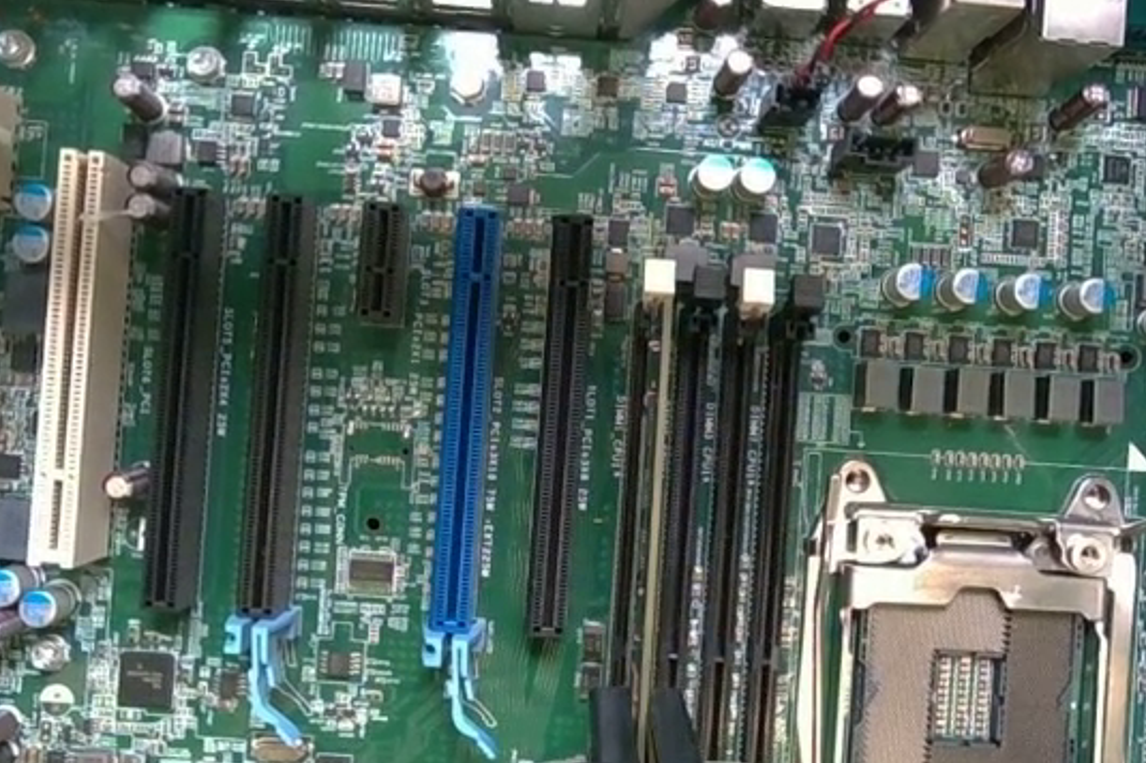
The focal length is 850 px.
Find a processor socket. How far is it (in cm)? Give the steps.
Pixel: (960, 697)
Opposite edges: (801, 653), (1130, 675)
Span in the image = √((1130 − 801)² + (675 − 653)²) = 330 px
Real span ≈ 7.7 cm
Distance from the camera = focal length × real span / span in the image = 850 × 7.7 / 330 = 19.8 cm
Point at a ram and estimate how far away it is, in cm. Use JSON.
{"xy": [643, 517], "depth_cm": 18.9}
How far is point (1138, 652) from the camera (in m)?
0.193
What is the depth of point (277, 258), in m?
0.181
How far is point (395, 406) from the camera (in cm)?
18.9
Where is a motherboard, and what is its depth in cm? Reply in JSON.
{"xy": [354, 494], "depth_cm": 18.8}
